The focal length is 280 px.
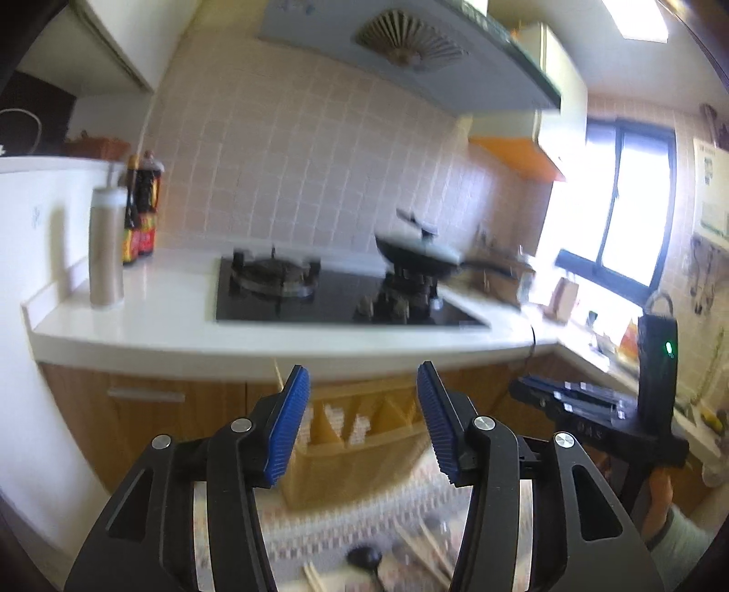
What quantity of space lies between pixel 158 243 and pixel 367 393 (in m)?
0.80

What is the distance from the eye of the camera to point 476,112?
0.87m

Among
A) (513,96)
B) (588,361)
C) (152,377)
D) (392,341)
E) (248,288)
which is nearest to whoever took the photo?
(152,377)

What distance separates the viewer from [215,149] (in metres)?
0.68

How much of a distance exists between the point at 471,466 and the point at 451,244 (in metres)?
1.27

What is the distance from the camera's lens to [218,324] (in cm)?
40.6

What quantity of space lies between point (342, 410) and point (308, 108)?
0.89 metres

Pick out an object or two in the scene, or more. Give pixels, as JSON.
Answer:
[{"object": "dark spoon", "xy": [364, 556]}]

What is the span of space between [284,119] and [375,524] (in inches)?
39.91

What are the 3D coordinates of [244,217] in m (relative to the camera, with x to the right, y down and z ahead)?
(-0.384, -0.273, 0.814)

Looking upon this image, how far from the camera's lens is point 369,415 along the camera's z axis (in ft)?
1.07

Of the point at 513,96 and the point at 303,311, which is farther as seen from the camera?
the point at 513,96

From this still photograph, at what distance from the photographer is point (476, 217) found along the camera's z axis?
4.060 ft

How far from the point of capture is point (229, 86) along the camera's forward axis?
601mm

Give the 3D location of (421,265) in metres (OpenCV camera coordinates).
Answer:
(0.154, -0.101, 0.750)

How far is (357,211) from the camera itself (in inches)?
38.66

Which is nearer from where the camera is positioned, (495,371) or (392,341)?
(392,341)

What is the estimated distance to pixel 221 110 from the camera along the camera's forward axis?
24.73 inches
